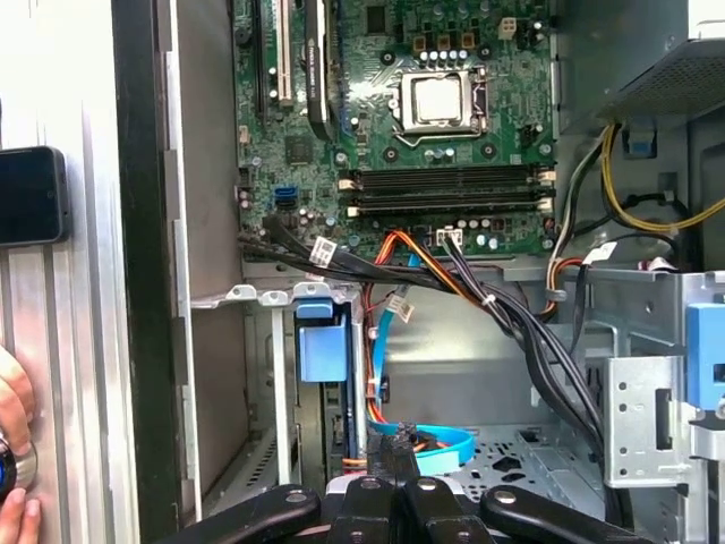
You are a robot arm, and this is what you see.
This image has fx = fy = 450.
Operator: Quick check: how far is point (165,121) from the point at (323,363)? Give it in inches. No need to be exact. Tell me briefly.
Robot: Somewhere around 5 inches.
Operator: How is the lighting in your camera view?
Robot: Bright and fairly even
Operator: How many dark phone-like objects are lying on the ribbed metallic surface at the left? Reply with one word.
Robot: One
Operator: Work out how far point (165,121) is from the camera's viewpoint. Give it in inches. No need to be exact. Tell me briefly.
Robot: 8 inches or so.
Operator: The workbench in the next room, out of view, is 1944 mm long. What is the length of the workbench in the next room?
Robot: 1944 mm
Operator: Is the point at (323,363) more than 6.4 inches from where the picture was taken? Return a boolean.
Robot: True
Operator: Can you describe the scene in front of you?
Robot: An open computer case fills most of the view, with a green circuit board at the top and bundles of black, yellow, orange and red cables below it. Your gripper reaches in from the bottom edge. On the left, a dark phone-like object and part of a person's hand rest on a ribbed metallic surface.
Operator: What's the distance from my viewpoint to point (57,444)? Give it in inches. No need to be exact. Tell me briefly.
Robot: About 15 inches from the camera.
